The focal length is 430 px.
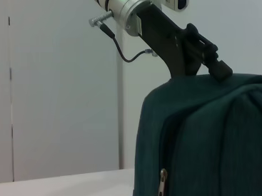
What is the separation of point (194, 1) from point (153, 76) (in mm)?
321

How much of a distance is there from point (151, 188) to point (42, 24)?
119.7 cm

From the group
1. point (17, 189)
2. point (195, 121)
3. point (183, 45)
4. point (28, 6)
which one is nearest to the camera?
point (195, 121)

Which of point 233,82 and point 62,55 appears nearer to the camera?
point 233,82

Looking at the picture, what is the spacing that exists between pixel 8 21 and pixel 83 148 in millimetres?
509

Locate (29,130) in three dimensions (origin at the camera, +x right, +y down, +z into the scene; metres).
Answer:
(-0.347, 0.112, 1.525)

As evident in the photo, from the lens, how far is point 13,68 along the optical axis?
148.5cm

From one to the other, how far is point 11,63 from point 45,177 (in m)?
0.412

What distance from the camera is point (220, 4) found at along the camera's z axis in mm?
947

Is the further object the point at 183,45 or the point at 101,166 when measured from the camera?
the point at 101,166

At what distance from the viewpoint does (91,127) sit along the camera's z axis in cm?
156.7

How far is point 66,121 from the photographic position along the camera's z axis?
154.6cm

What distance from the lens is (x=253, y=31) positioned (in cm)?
84.7

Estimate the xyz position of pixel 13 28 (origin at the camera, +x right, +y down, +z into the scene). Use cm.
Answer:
(-39.1, -23.3, 147.2)

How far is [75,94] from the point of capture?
1.540m

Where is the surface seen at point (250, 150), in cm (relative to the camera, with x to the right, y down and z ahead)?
(10.2, 4.5, 36.7)

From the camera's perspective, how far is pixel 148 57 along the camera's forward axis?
52.38 inches

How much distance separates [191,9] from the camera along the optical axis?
3.480 feet

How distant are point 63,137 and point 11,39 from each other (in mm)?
381

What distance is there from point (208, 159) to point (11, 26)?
1.231 m

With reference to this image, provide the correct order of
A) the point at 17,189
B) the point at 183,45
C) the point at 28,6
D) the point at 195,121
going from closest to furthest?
1. the point at 195,121
2. the point at 183,45
3. the point at 17,189
4. the point at 28,6

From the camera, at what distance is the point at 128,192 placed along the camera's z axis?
71.3 centimetres

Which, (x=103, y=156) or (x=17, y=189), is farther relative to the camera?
(x=103, y=156)
